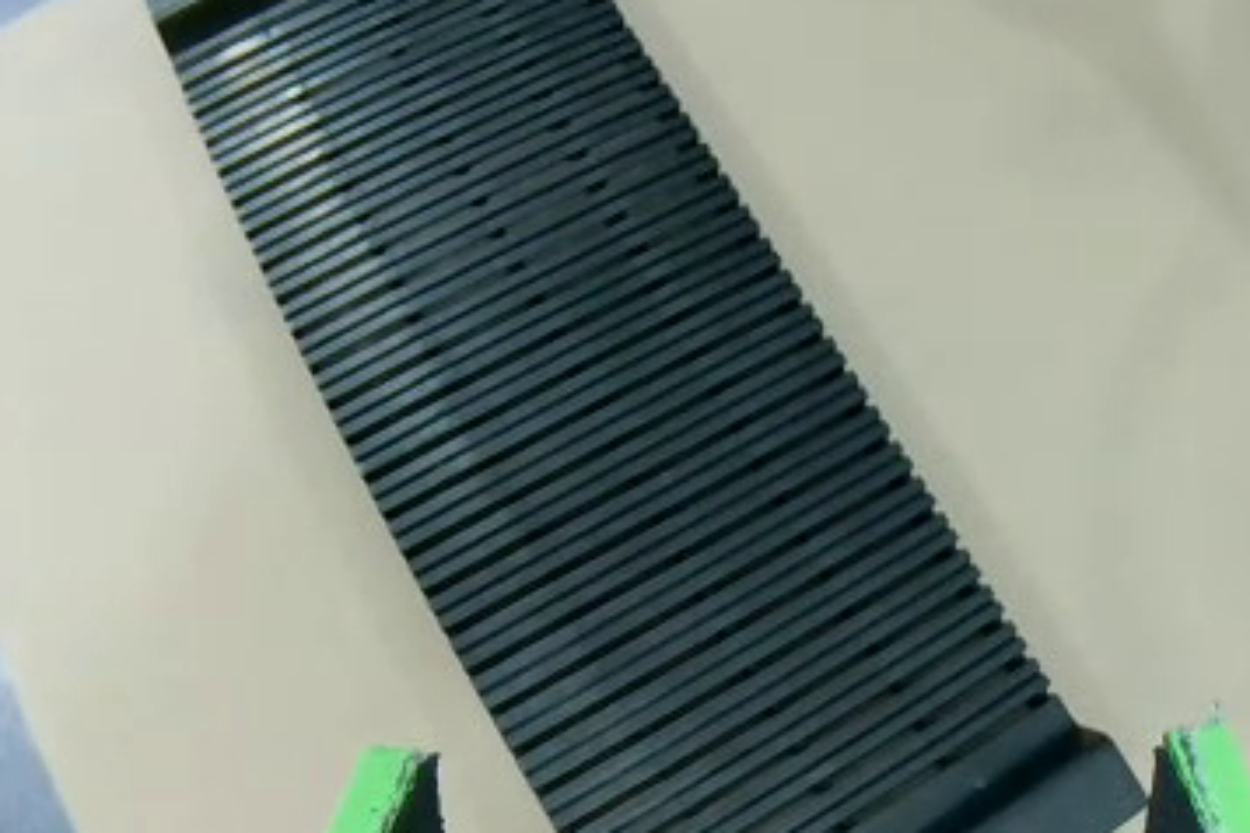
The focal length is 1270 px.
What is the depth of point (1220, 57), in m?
0.581
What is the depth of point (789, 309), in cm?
48.1
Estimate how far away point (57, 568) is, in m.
0.430
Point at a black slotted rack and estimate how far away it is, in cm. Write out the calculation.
Location: (786, 729)
Endpoints: (405, 549), (801, 299)
Span in pixels = sqrt((801 - 405)^2 + (549 - 299)^2) = 468 px
Physical span: about 17.4 cm
Distance from the camera = focal length * physical span / span in pixels = 1270 * 17.4 / 468 = 47.2 cm
